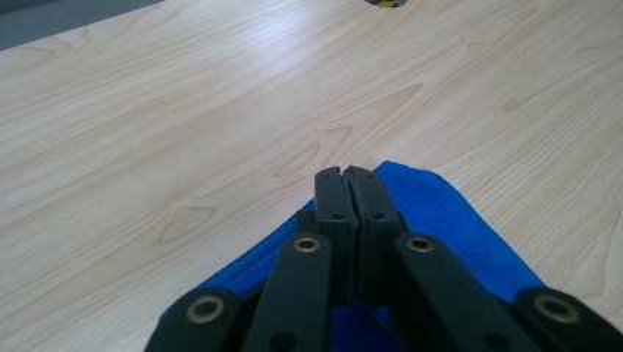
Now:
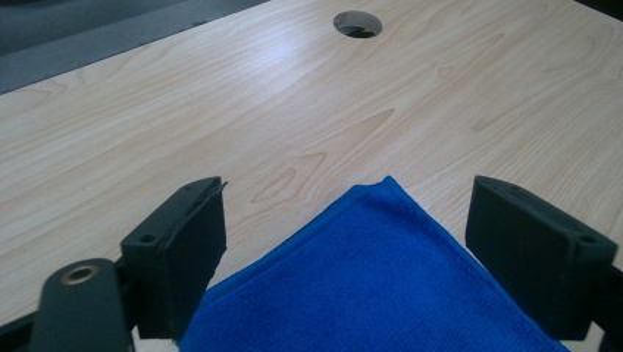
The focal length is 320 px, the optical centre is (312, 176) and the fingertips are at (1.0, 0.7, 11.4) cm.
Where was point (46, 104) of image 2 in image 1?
[49, 64]
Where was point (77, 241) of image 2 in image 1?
[88, 211]
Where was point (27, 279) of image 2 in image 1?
[36, 249]
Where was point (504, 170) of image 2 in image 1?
[537, 153]
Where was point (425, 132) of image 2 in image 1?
[455, 110]
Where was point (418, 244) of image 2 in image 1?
[461, 219]
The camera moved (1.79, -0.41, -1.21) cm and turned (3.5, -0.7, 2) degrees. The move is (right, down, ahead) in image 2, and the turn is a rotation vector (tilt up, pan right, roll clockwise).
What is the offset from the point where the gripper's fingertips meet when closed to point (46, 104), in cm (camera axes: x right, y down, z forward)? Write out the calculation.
Same point in image 1: (49, 64)
Lens distortion: small
Corrected for the turn = (49, 64) rotated by (-3.5, 0.7, -2) degrees = (57, 95)
Shift in x = 57 - 46 = 11 px
Pixels from centre = 57 - 312 = -255 px
Depth = (focal length * move right - pixels from centre * move ahead) / shift = (320 * 1.79 - (-255) * (-1.21)) / 11 = (572.8 - 308.55) / 11 = 264.25 / 11 = 24.0 cm
Right of the camera ~ -20.2 cm
Down from the camera ~ -5.4 cm
Offset = (right, down, depth) - fingertips = (-20.2, -5.4, 24.0) - (1.0, 0.7, 11.4) = (-21.2, -6.1, 12.6) cm
Between the fingers? no
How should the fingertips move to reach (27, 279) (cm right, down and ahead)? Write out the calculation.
Same point in image 1: (36, 249)
Lens distortion: small
Corrected for the turn = (36, 249) rotated by (-3.5, 0.7, -2) degrees = (41, 279)
Shift in x = 41 - 27 = 14 px
Pixels from centre = 41 - 312 = -271 px
Depth = (focal length * move right - pixels from centre * move ahead) / shift = (320 * 1.79 - (-271) * (-1.21)) / 14 = (572.8 - 327.91) / 14 = 244.89 / 14 = 17.5 cm
Right of the camera = (x - centre x) * depth / focal length = (27 - 312) * 17.5 / 320 = -15.6 cm
Down from the camera = (y - centre y) * depth / focal length = (279 - 176) * 17.5 / 320 = 5.6 cm
Offset = (right, down, depth) - fingertips = (-15.6, 5.6, 17.5) - (1.0, 0.7, 11.4) = (-16.6, 4.9, 6.1) cm
Between the fingers? no
